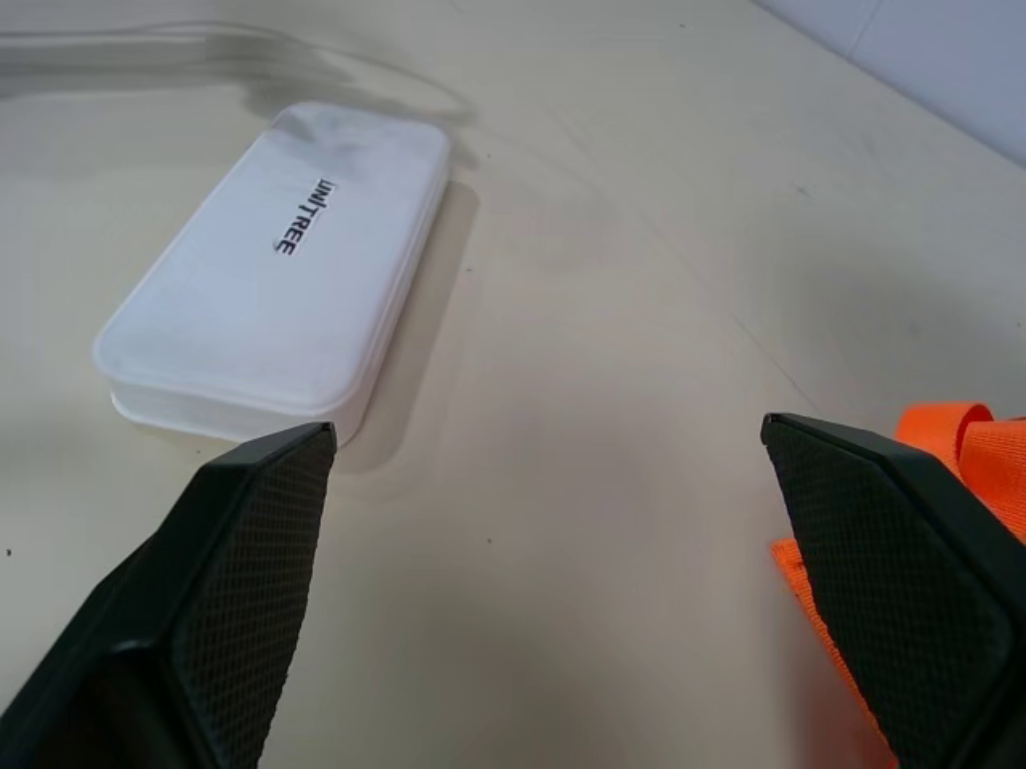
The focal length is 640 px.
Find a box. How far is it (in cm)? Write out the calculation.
Position in the image: (290, 265)
Endpoints: (177, 235), (399, 315)
Apparent size = √((399 - 177)² + (315 - 235)²) = 236 px
True size ≈ 8.0 cm
Distance from the camera = focal length · true size / apparent size = 640 · 8.0 / 236 = 21.7 cm
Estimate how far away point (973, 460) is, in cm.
17.5
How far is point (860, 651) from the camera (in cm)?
7.6
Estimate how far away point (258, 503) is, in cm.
7.1
